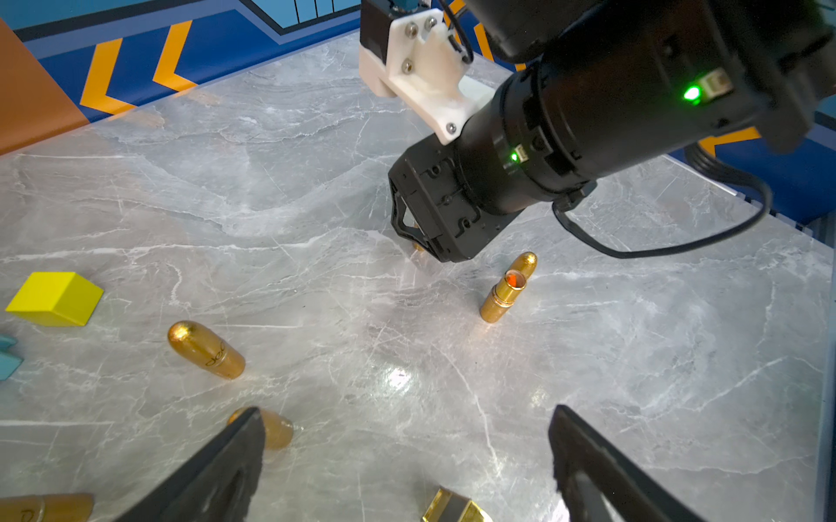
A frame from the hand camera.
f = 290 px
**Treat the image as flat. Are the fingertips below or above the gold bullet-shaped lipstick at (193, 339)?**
Below

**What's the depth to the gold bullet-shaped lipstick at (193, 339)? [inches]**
6.5 in

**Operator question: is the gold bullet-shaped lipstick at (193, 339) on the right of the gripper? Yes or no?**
No

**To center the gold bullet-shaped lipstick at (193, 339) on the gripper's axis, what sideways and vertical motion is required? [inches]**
Left: 4.8 in, down: 1.0 in

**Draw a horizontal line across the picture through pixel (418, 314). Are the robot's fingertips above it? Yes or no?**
No

